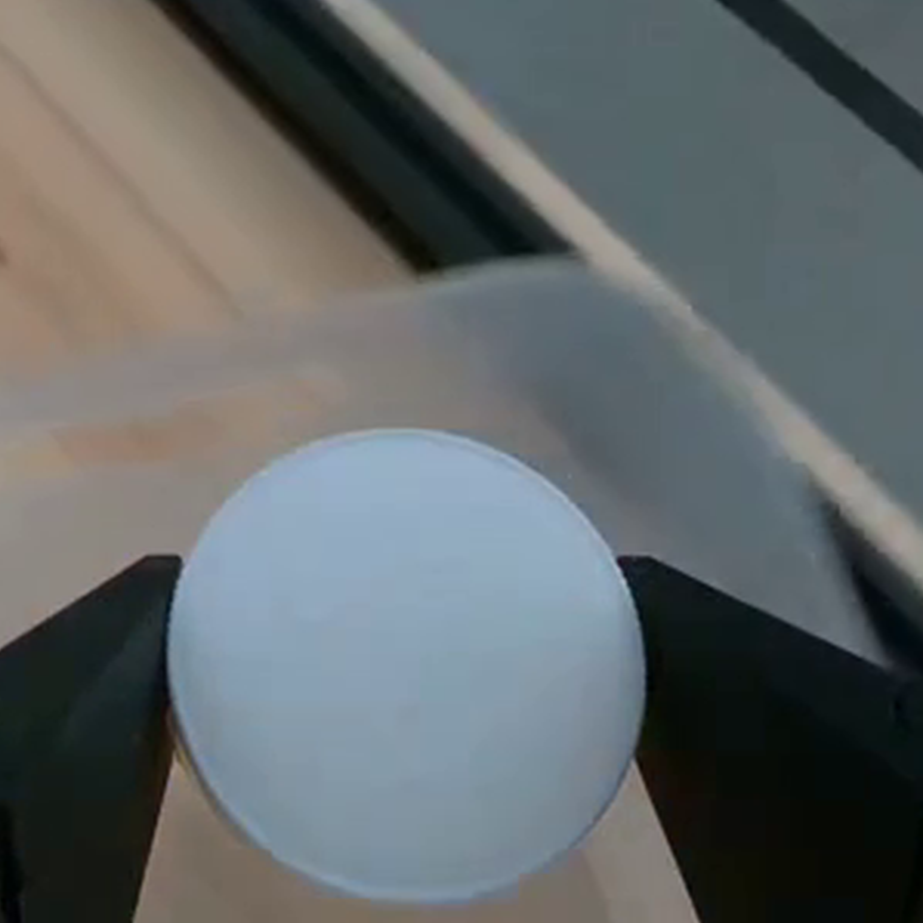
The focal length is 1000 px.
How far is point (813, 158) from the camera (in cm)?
108.0
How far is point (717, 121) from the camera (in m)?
1.086
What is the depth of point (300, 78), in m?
0.208
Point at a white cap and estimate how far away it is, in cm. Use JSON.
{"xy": [405, 643], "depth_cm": 9.4}
